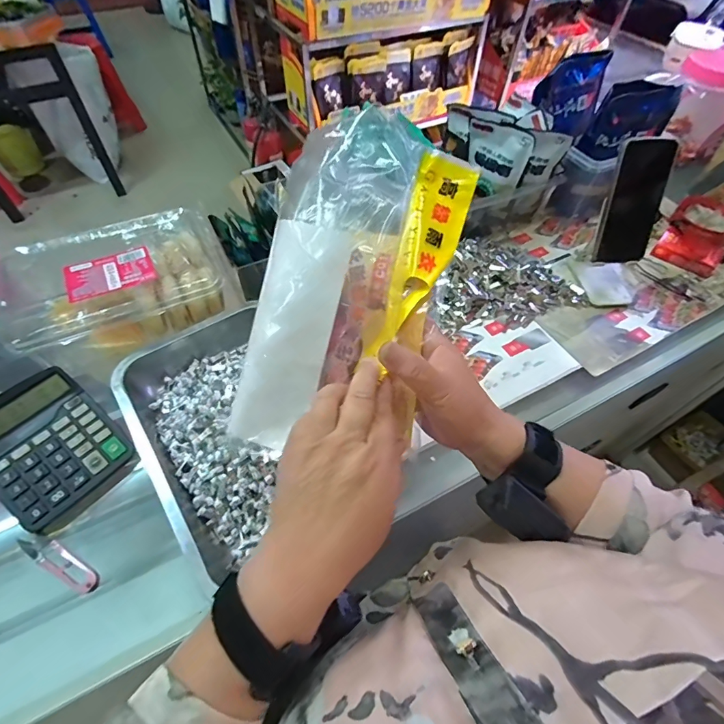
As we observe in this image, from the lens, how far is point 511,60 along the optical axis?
1942 millimetres

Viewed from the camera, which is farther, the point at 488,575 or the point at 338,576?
the point at 488,575

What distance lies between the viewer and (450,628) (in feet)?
0.801

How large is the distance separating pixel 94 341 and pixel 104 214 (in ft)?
6.366

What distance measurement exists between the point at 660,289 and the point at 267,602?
0.691 meters

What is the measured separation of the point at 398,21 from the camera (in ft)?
5.050

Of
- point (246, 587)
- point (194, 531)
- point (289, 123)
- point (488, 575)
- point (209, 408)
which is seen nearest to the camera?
point (246, 587)

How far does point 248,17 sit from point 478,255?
1943 mm

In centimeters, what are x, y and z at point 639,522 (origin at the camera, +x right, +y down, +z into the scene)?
(20.6, 11.9, 29.9)

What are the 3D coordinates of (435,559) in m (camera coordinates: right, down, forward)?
(0.062, 0.166, 0.338)

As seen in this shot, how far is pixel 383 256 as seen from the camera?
337mm

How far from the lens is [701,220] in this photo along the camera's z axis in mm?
708

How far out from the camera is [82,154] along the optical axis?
6.832 feet

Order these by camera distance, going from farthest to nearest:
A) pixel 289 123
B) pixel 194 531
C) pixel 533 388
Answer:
pixel 289 123 → pixel 533 388 → pixel 194 531

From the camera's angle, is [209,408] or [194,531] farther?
[209,408]

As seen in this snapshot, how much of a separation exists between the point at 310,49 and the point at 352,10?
194 millimetres

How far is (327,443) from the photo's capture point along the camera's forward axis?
0.264 m

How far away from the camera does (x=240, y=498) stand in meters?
0.402

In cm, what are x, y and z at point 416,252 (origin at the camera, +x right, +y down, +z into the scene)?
(4.4, -8.7, 32.1)

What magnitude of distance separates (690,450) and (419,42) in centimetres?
181.7

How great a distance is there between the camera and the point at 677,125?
810mm

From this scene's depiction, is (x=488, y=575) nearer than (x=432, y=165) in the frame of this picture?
Yes

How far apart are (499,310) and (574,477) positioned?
31.7cm
